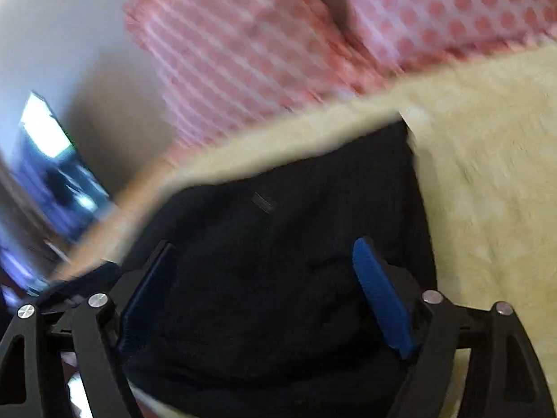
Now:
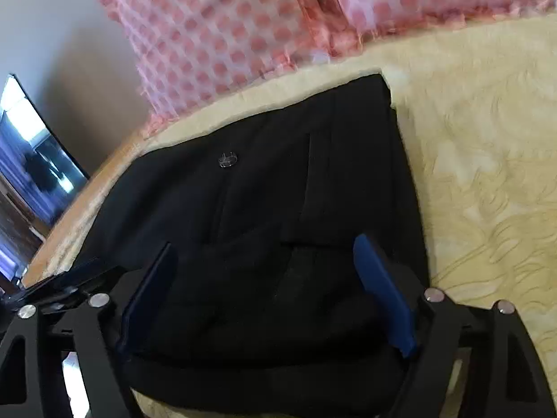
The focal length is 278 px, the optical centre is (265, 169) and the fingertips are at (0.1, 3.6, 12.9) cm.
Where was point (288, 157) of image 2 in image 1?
[320, 201]
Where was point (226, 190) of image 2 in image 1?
[264, 231]
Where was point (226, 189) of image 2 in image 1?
[264, 230]
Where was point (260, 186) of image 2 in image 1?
[294, 228]
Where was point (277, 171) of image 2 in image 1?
[310, 214]
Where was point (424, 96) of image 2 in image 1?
[444, 139]
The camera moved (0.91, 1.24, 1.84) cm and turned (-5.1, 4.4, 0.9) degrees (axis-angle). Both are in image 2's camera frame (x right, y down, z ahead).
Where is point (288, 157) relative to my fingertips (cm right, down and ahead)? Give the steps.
In image 1: (320, 201)
Lens distortion: too large to triangulate
Estimated depth ~ 18.2 cm
Right of the camera = (x - centre x) * depth / focal length = (288 - 265) * 18.2 / 278 = 1.5 cm
Down from the camera = (y - centre y) * depth / focal length = (157 - 169) * 18.2 / 278 = -0.8 cm
From the fingertips = (right, down, depth) - fingertips = (1.5, -0.8, 18.2) - (0.1, 3.6, 12.9) = (1.4, -4.4, 5.3) cm
Would the fingertips close on that exact spot? no
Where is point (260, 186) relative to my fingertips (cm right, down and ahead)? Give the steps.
In image 1: (294, 228)
Lens distortion: too large to triangulate
Estimated depth ~ 17.5 cm
Right of the camera = (x - centre x) * depth / focal length = (260 - 265) * 17.5 / 278 = -0.3 cm
Down from the camera = (y - centre y) * depth / focal length = (186 - 169) * 17.5 / 278 = 1.1 cm
From the fingertips = (right, down, depth) - fingertips = (-0.3, 1.1, 17.5) - (0.1, 3.6, 12.9) = (-0.4, -2.5, 4.6) cm
Would the fingertips close on that exact spot? no
